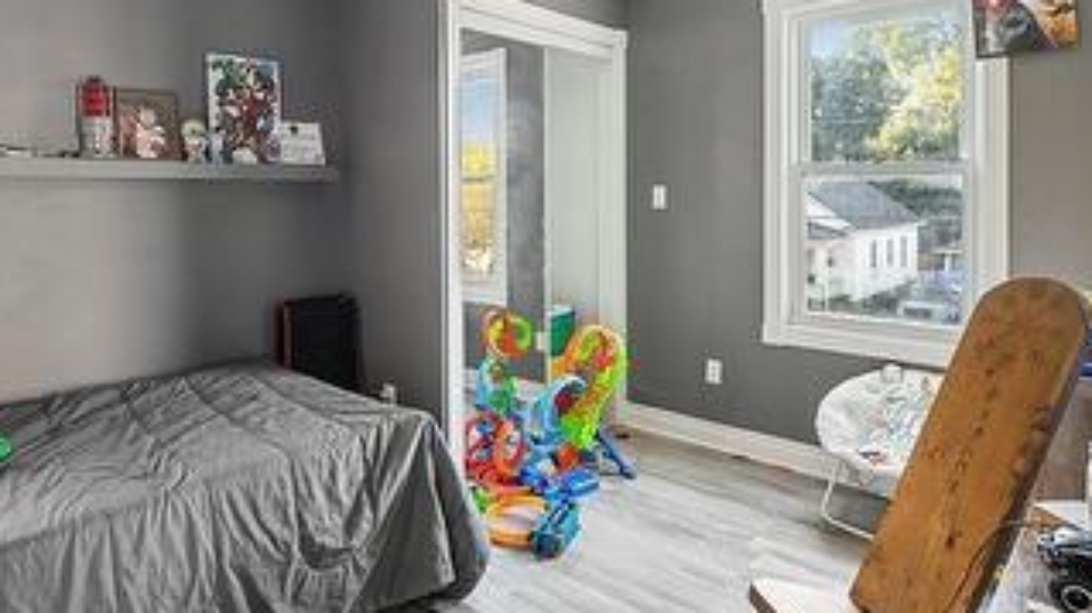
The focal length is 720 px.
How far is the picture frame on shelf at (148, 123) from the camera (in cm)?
293.2
